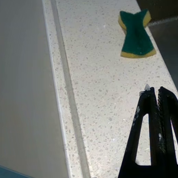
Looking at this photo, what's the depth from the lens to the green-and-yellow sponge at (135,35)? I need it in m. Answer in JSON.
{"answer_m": 0.375}

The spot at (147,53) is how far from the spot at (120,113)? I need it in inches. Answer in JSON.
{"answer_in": 4.5}

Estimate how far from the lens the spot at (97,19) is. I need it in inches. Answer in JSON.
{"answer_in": 17.1}

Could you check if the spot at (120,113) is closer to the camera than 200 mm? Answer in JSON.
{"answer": false}

